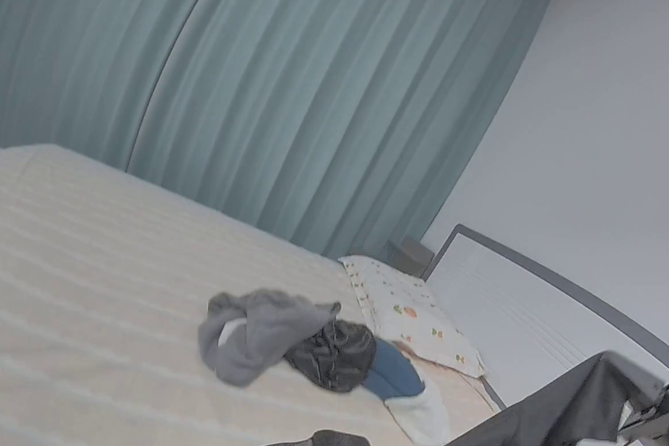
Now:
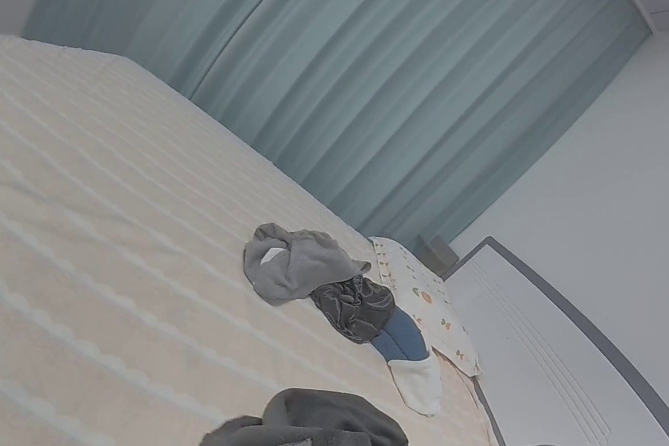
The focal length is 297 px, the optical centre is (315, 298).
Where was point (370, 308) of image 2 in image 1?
[349, 355]
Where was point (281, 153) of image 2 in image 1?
[227, 197]
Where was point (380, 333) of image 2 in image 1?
[368, 374]
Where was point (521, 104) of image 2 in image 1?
[454, 82]
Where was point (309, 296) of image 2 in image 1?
[281, 359]
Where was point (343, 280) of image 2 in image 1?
[313, 334]
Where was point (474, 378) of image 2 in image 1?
[481, 378]
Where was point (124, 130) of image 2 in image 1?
[51, 232]
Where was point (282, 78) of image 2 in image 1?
[211, 123]
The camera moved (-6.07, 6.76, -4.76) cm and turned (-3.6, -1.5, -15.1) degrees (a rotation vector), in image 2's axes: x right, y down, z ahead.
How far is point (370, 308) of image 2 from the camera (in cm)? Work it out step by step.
In image 1: (349, 355)
Lens distortion: small
Corrected for the turn = (349, 355) rotated by (3.6, 1.5, 15.1) degrees = (343, 344)
Disparity in y = 344 - 308 = 36 px
Pixels from centre = 344 - 298 = 46 px
Depth = (focal length * move down - pixels from centre * move ahead) / disparity = (297 * 6.76 - 46 * (-4.76)) / 36 = (2007.72 - (-218.96)) / 36 = 2226.68 / 36 = 61.9 cm
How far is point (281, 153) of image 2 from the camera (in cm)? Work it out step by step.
In image 1: (227, 197)
Lens distortion: too large to triangulate
Depth by eye: about 150.5 cm
